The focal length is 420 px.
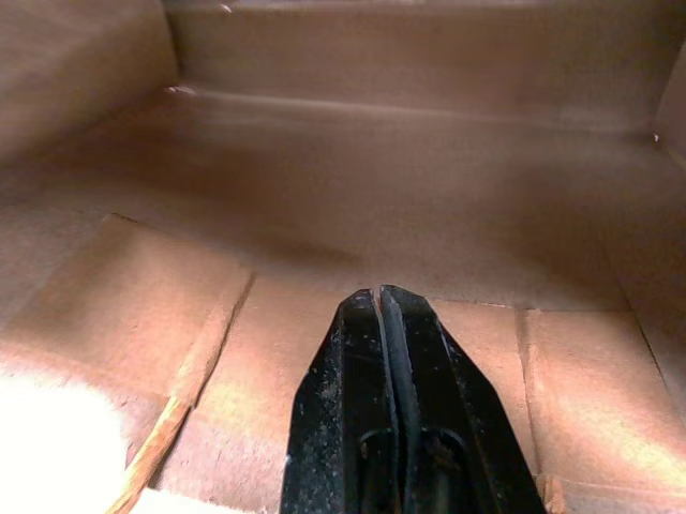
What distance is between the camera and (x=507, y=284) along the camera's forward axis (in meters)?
0.134

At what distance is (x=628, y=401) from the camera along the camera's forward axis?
0.100 metres

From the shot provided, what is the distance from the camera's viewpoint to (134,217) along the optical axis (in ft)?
0.513

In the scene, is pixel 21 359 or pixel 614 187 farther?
pixel 614 187

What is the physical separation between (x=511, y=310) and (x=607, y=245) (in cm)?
5.3

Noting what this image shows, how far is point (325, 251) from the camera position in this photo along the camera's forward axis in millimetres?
149

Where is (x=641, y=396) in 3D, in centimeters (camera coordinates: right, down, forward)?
(7.3, 3.3, 10.1)

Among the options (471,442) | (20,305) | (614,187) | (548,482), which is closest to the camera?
(471,442)

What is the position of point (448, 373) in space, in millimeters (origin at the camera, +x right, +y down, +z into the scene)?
(17, 18, 67)

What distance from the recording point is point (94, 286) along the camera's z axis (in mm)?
129

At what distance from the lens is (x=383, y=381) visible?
0.219 feet

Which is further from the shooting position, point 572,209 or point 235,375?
point 572,209

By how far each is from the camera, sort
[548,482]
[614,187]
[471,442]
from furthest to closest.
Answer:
[614,187]
[548,482]
[471,442]

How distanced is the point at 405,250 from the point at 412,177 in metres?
0.053

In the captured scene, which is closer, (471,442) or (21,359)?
(471,442)

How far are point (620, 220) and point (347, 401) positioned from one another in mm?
148

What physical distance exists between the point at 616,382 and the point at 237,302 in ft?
0.342

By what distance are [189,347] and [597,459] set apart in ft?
0.330

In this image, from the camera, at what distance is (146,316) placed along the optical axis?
0.401ft

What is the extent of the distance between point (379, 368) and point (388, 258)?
80 millimetres

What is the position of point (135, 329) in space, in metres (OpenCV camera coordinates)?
(-0.058, 0.020, 0.119)

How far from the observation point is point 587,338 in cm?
11.6

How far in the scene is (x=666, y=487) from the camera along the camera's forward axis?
0.086 m
